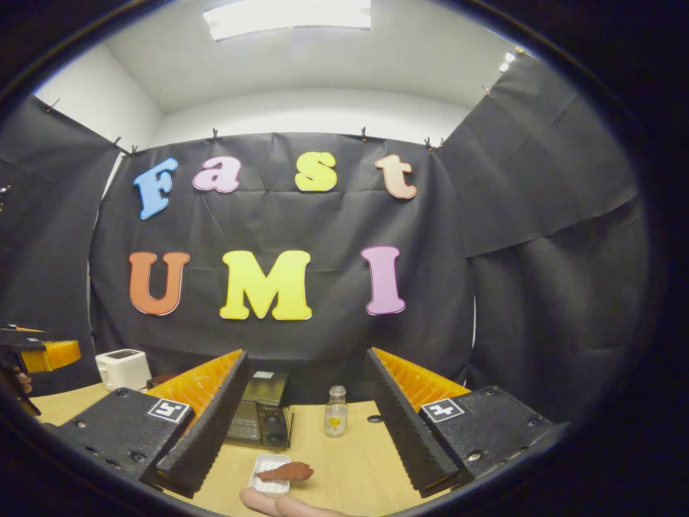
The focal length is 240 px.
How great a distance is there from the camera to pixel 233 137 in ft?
3.17

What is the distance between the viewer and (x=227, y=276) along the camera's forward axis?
81.2cm

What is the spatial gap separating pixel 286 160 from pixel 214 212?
1.465ft

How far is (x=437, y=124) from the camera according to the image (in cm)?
185.9

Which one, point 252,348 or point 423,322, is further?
point 423,322

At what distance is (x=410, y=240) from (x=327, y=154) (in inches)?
24.54

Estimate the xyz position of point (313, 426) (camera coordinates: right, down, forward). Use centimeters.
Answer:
(-6.1, 54.8, 49.2)

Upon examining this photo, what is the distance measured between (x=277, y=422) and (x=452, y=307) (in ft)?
2.74

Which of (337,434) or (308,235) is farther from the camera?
(308,235)

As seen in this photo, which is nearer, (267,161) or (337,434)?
(337,434)

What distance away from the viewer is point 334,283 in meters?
0.88

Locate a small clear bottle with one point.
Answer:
(336, 421)

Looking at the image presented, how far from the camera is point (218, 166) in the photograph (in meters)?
0.92

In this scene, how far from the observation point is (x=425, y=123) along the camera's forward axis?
182.9cm

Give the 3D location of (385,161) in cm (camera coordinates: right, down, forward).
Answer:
(22.7, -55.9, 108.1)

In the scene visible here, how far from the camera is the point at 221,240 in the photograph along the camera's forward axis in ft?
2.75

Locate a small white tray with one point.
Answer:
(265,485)

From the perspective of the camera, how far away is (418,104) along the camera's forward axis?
1.95 metres

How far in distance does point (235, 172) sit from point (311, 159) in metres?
0.37
